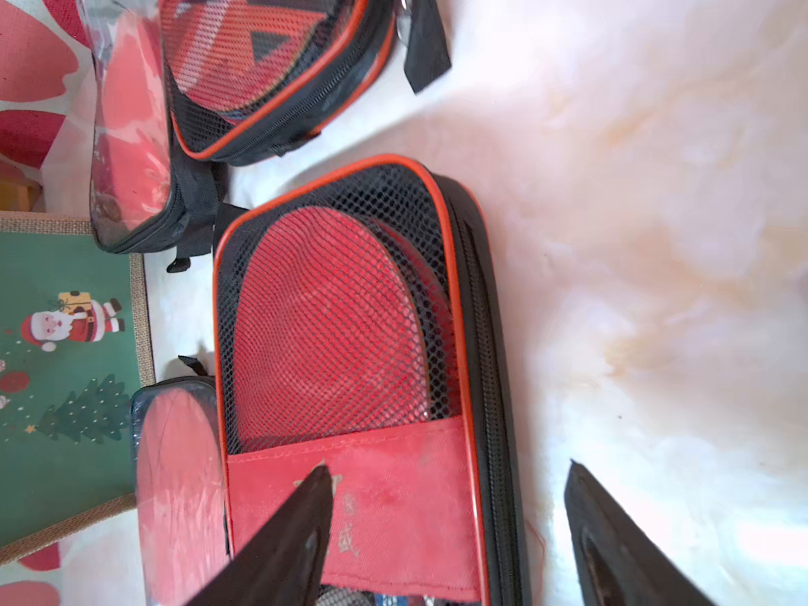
**Question:** How far forward of the tool tip is the canvas bag at (46, 367), along the tool axis?
**Answer:** 0.163 m

**Question:** How far to the side of the end effector does the canvas bag at (46, 367) lie?
**Answer:** left: 0.334 m

